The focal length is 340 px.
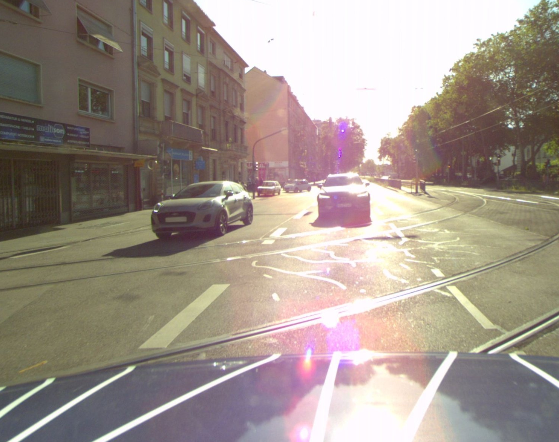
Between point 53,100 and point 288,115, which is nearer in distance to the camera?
point 53,100

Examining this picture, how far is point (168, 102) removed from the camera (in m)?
22.8

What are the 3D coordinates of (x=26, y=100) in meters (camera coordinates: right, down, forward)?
(-8.91, -4.46, 13.73)

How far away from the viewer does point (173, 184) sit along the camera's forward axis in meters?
24.0

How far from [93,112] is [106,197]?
5246 mm

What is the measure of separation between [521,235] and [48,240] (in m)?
13.8

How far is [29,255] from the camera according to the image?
1008 centimetres

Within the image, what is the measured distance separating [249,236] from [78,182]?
983cm

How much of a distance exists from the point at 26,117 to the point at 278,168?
171ft

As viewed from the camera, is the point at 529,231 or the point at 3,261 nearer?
the point at 529,231

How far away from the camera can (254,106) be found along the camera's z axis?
6461 cm

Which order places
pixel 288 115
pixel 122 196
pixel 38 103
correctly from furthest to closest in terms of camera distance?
pixel 288 115 > pixel 122 196 > pixel 38 103

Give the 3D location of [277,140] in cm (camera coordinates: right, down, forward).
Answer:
(17, -1515, 6404)

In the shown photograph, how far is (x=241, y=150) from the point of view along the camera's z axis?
33.3 meters

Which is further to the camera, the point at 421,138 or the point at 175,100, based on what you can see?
the point at 421,138

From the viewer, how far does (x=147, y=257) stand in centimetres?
831

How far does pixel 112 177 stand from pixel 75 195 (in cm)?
219

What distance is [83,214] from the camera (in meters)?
16.5

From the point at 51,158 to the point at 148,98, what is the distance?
25.3 feet

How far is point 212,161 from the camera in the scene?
97.0 feet

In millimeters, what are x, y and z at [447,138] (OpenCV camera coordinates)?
(36256, -17523, 67052)

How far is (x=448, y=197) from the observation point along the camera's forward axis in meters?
20.4

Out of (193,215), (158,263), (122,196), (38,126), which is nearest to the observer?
(158,263)
